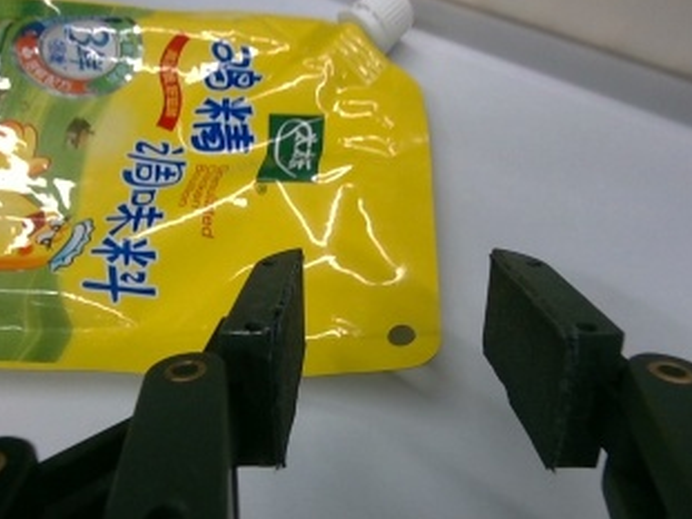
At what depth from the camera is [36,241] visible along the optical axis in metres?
0.143

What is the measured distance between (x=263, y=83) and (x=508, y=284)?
0.403 ft

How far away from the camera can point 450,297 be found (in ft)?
0.453

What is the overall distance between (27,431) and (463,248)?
13.2cm

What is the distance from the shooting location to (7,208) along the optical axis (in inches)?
5.77

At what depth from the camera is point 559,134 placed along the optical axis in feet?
0.529

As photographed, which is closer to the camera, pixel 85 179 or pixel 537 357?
pixel 537 357

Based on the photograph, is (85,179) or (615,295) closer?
(615,295)

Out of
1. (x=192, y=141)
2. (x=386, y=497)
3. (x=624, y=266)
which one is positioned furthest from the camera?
(x=192, y=141)

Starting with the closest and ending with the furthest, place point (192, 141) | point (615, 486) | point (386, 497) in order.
point (615, 486) → point (386, 497) → point (192, 141)

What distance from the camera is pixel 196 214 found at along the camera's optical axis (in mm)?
148

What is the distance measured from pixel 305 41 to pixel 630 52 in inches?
4.57

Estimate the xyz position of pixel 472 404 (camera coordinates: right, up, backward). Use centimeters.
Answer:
(3.3, -3.7, -12.3)

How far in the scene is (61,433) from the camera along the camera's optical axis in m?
0.131

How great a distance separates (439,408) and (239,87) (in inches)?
4.95

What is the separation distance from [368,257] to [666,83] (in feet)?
0.419

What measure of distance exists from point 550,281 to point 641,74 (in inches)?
5.24

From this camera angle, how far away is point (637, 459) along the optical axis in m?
0.061

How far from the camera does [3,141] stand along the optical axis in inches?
6.07

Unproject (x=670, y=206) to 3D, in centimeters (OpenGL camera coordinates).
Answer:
(9.9, 1.6, -14.4)

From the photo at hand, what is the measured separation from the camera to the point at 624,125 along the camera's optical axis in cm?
16.0

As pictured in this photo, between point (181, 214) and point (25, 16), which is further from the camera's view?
point (25, 16)

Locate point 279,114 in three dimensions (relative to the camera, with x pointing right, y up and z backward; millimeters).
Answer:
(-23, 49, -165)
